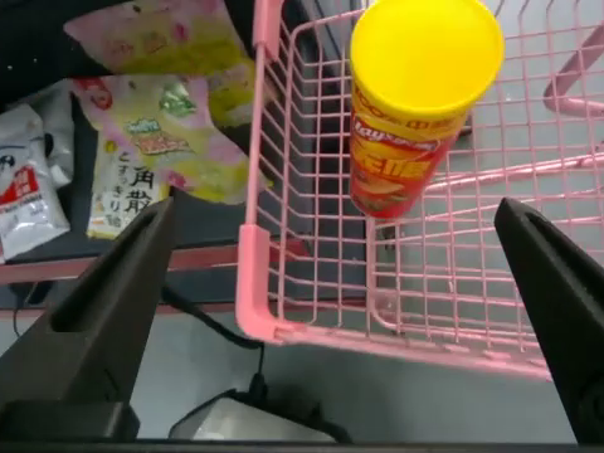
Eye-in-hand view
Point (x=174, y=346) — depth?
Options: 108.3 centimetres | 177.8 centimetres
108.3 centimetres
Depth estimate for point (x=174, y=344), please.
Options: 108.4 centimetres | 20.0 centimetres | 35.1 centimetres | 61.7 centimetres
108.4 centimetres
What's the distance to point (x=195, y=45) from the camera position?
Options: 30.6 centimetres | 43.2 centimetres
43.2 centimetres
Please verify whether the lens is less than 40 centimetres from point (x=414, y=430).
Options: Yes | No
No
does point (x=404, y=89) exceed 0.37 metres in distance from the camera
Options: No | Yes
No
